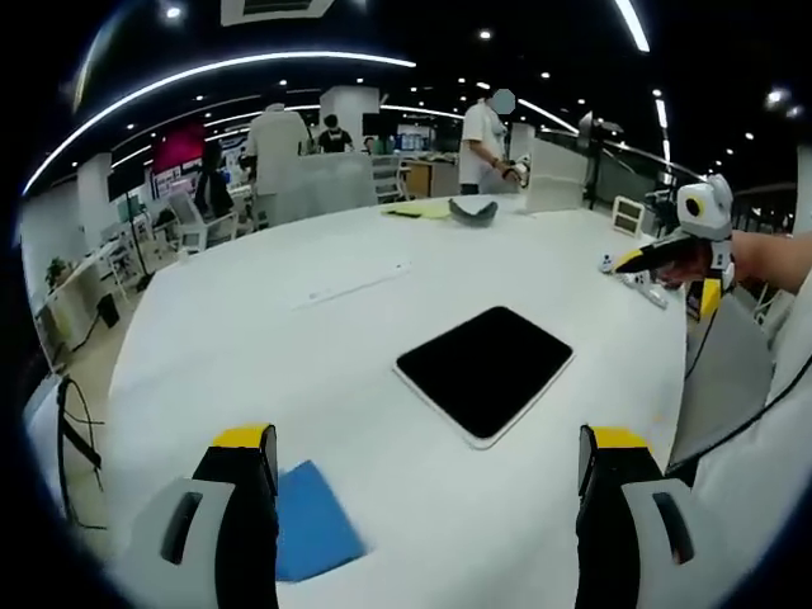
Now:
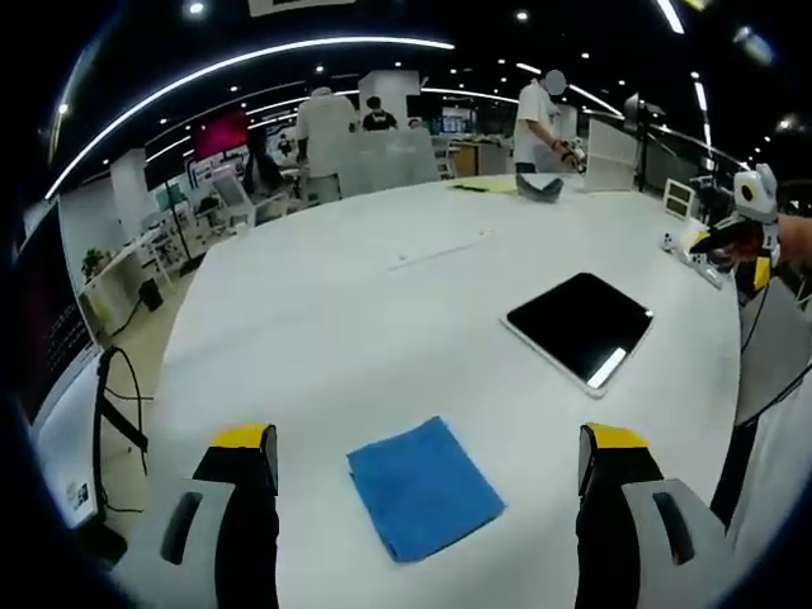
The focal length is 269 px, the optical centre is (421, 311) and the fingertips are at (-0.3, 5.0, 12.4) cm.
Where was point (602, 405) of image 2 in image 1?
[488, 456]
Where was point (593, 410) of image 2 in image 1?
[478, 461]
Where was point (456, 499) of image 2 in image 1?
[321, 535]
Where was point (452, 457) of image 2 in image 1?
[321, 498]
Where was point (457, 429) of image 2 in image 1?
[329, 473]
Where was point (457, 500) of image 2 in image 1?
[322, 536]
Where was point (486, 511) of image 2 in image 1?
[348, 550]
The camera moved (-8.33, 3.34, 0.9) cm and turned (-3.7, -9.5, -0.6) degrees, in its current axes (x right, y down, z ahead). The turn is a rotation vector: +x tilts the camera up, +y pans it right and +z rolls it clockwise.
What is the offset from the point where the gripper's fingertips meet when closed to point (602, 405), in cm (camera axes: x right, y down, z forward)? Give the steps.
In image 1: (488, 456)
Lens distortion: too large to triangulate
Estimated depth: about 22.3 cm
Right of the camera: about 19.0 cm
Down from the camera: about 9.9 cm
From the fingertips = (right, down, depth) - fingertips = (19.0, 9.9, 22.3) - (-0.3, 5.0, 12.4) = (19.3, 4.9, 9.9) cm
Is that point where the fingertips would close? no
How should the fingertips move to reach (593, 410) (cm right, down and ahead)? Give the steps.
In image 1: (478, 461)
Lens distortion: too large to triangulate
Estimated depth: about 22.1 cm
Right of the camera: about 17.7 cm
Down from the camera: about 10.2 cm
From the fingertips = (right, down, depth) - fingertips = (17.7, 10.2, 22.1) - (-0.3, 5.0, 12.4) = (18.0, 5.2, 9.7) cm
Is that point where the fingertips would close? no
